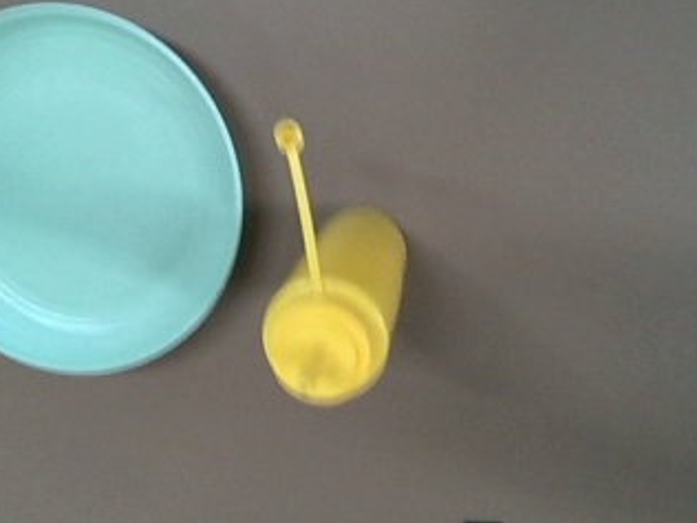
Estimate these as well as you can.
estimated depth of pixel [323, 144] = 0.440 meters
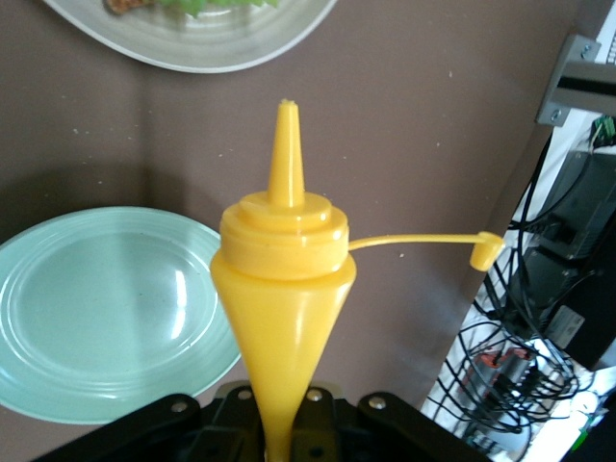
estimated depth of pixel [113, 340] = 0.298 meters
